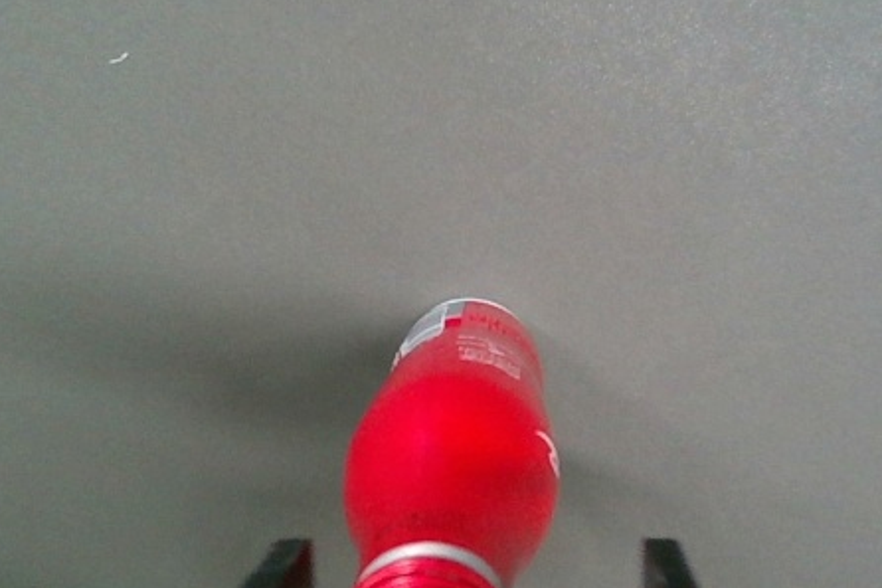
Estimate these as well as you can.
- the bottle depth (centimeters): 13.4
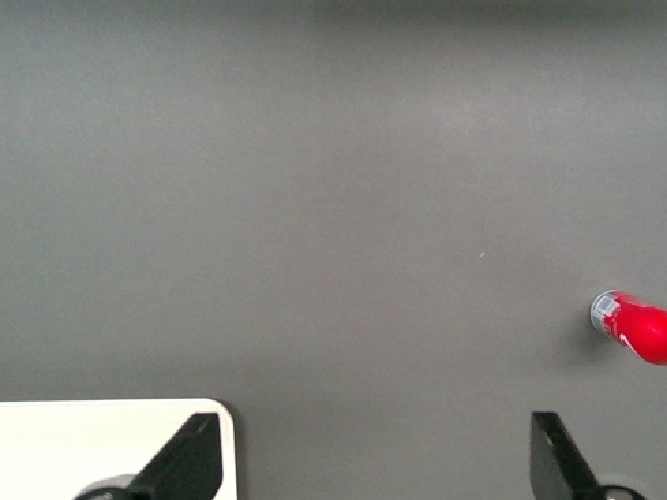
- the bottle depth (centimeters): 48.2
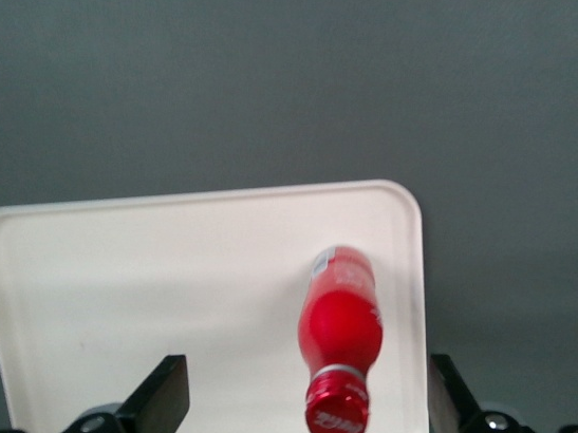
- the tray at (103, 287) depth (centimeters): 35.0
